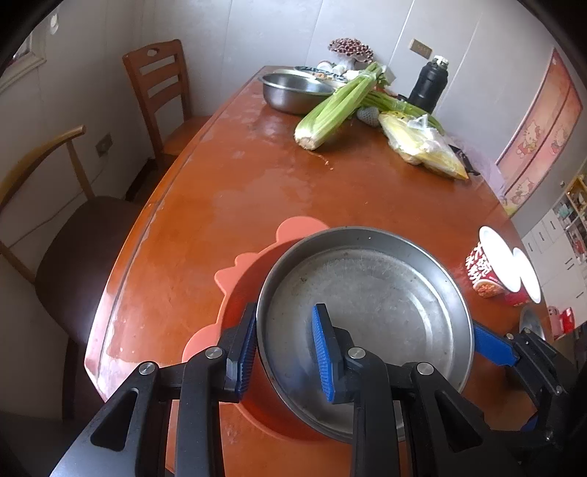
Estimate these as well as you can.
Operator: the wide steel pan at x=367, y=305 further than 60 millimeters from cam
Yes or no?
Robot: Yes.
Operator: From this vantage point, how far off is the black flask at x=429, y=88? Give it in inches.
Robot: 19.6
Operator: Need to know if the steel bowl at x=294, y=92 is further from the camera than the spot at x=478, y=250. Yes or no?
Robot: Yes.
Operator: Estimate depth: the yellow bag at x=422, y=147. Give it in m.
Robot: 0.343
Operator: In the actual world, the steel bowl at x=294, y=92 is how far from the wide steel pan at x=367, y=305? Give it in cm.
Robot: 39.2
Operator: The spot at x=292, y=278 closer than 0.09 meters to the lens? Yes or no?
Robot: No.
